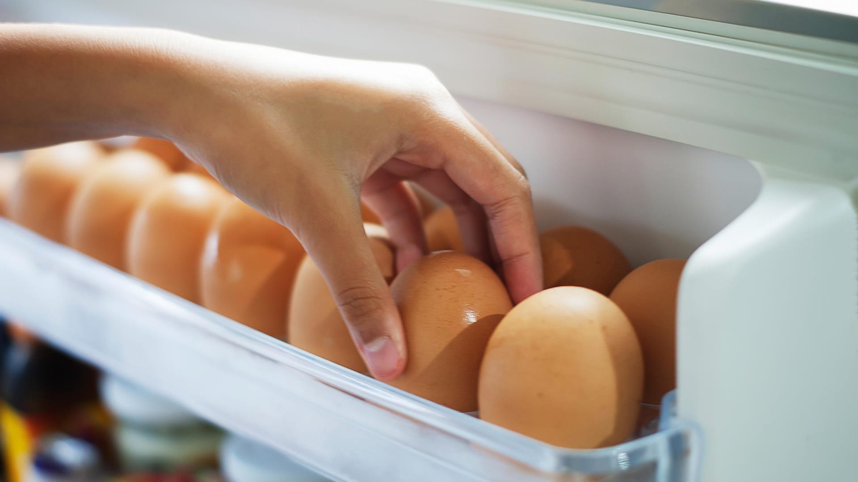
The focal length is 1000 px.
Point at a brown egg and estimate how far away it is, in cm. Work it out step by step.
Location: (447, 325)
Opposite edges: (442, 404), (454, 251)
Size in pixels = √((454 − 442)² + (404 − 251)²) = 153 px
Actual size ≈ 5.0 cm
Distance from the camera = focal length × actual size / size in pixels = 1000 × 5.0 / 153 = 32.7 cm
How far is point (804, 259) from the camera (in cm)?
29.4
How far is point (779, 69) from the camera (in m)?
0.30
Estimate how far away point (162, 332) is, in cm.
38.5
